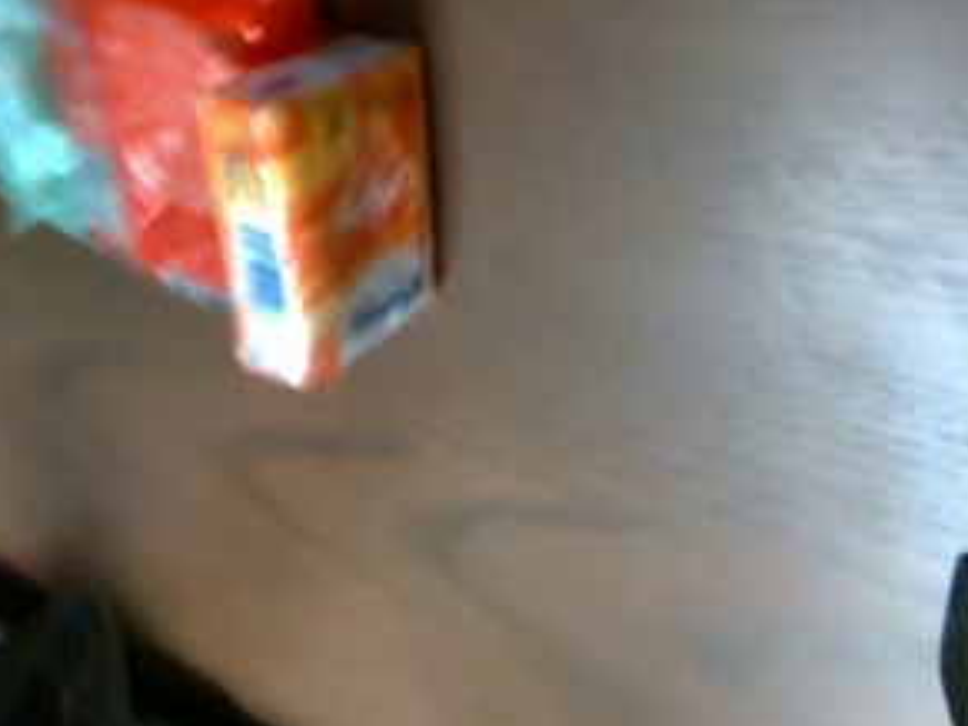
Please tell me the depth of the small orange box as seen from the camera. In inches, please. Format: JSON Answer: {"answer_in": 9.5}
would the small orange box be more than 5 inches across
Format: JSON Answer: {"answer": false}
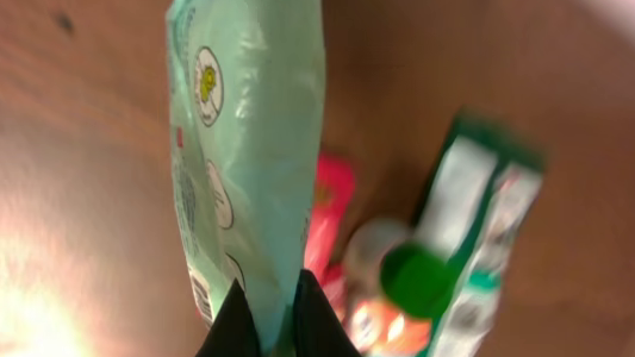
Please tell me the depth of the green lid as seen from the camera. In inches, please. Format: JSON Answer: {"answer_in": 12.1}
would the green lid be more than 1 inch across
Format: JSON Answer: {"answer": true}
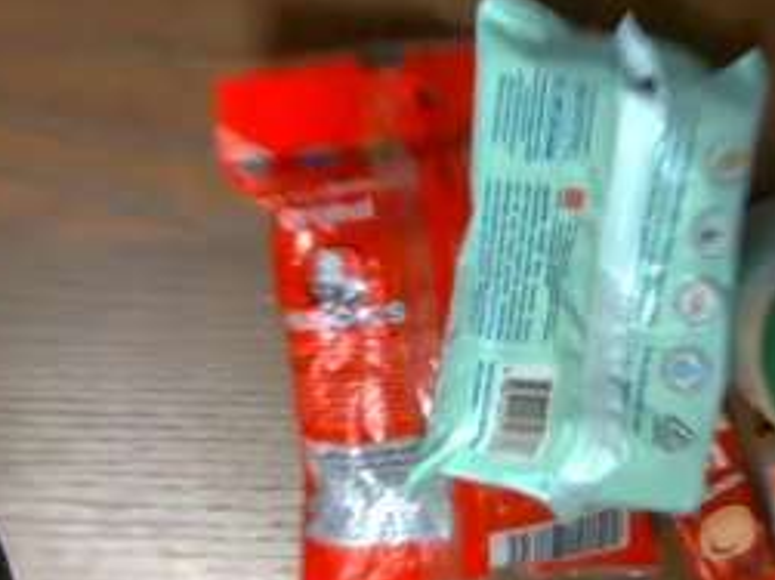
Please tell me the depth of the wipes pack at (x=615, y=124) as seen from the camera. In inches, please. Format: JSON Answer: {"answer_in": 10.2}
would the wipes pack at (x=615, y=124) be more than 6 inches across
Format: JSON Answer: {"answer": false}
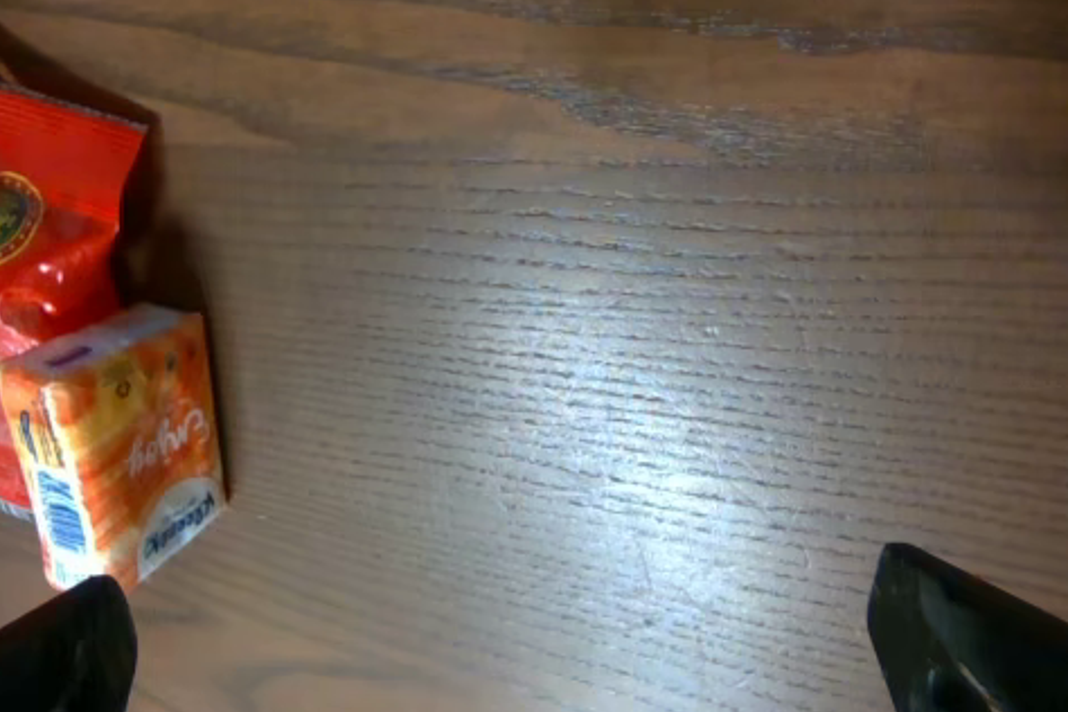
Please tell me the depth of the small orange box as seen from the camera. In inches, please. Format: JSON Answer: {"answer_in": 7.4}
